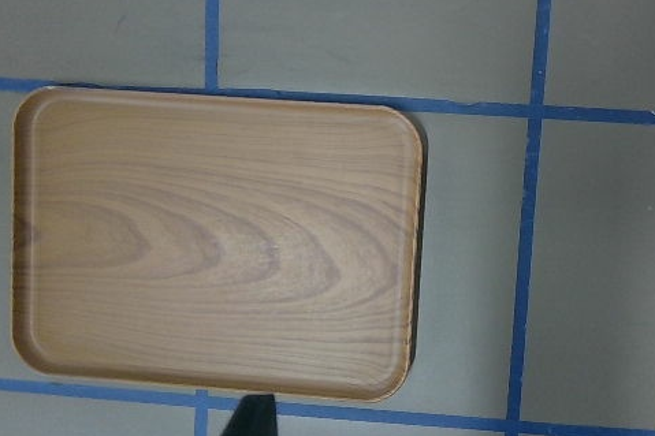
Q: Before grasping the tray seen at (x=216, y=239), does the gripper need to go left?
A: Yes.
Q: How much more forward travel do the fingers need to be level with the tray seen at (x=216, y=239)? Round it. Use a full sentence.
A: The forward offset of the tray seen at (x=216, y=239) from the gripper's fingertips along the approach axis is 33 centimetres.
